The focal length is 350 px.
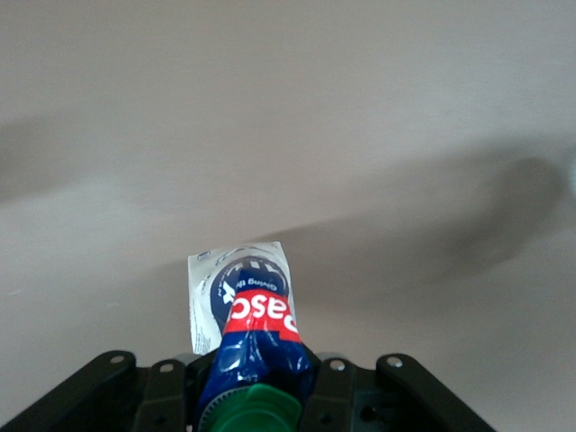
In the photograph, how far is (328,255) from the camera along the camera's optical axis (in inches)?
15.13

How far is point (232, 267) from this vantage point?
0.525 feet

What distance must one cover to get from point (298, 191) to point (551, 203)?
0.956 feet

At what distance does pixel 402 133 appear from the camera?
37.8cm

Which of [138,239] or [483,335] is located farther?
[483,335]

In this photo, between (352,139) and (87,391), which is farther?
(352,139)

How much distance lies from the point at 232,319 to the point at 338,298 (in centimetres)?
28.4

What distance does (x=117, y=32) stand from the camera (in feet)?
1.15

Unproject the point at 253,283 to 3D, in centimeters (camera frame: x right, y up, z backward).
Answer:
(-1.5, -2.5, -13.6)

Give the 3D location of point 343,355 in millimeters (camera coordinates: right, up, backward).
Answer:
(60, -154, -396)

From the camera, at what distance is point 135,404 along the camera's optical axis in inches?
3.81

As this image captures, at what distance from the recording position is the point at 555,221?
1.308 ft

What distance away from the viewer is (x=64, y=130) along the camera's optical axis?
35.4 centimetres

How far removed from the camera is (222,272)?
165 mm

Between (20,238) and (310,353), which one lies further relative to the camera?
(20,238)

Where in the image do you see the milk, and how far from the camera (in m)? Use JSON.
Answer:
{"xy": [256, 328], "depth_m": 0.116}

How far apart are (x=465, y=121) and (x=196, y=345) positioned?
357mm

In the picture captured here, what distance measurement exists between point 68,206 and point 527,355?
545mm
